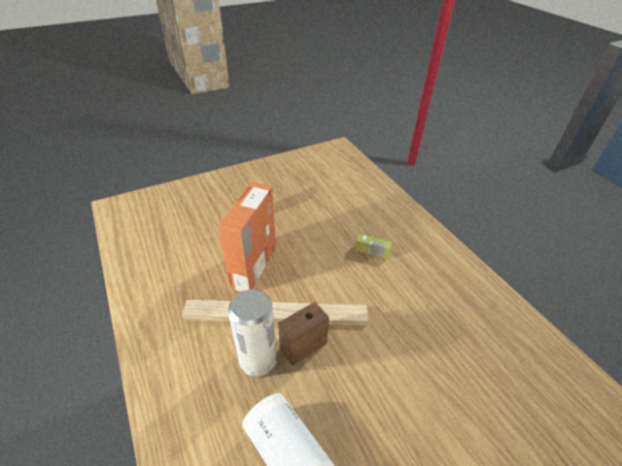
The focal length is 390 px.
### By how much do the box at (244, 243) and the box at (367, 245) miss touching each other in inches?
5.7

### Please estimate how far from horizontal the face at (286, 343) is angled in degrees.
90

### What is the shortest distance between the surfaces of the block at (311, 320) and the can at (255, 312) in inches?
0.3

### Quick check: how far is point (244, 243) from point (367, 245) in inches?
9.3

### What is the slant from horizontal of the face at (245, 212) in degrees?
1

